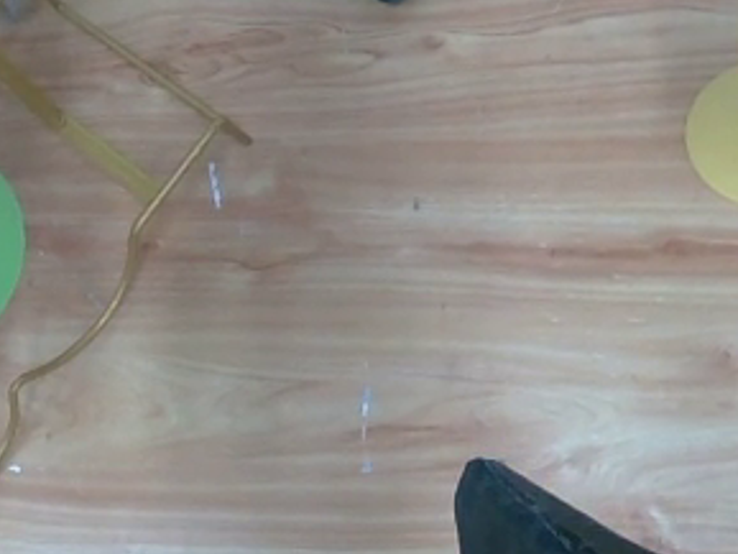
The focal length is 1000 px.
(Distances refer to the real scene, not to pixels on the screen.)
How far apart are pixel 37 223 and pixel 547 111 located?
28.0cm

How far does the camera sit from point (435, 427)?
49.4cm

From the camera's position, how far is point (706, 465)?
47.8 cm

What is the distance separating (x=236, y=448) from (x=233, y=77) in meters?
0.202

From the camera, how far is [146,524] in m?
0.497

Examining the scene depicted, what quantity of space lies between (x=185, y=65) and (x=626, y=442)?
0.305m

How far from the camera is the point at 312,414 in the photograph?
0.502 m

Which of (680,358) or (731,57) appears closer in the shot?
(680,358)

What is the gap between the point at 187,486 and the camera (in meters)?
0.499

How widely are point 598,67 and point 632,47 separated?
0.062 feet

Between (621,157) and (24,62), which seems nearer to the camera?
(621,157)

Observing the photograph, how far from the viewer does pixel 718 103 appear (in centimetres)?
51.7

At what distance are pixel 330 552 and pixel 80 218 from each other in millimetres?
227

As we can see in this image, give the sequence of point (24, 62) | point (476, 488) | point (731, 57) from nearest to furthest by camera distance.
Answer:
1. point (476, 488)
2. point (731, 57)
3. point (24, 62)

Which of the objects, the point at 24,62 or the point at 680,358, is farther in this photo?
the point at 24,62

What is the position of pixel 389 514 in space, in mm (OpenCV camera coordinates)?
(9, 117, 486)

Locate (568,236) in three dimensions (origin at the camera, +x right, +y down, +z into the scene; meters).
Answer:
(0.096, -0.019, 0.510)

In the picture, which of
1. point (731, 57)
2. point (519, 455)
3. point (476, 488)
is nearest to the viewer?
point (476, 488)

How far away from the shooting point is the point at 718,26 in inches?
20.76

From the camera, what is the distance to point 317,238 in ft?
1.716

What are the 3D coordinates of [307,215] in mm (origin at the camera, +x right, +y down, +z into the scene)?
(-33, -32, 527)

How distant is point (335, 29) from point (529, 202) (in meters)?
0.141

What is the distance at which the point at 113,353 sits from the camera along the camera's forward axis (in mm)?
520
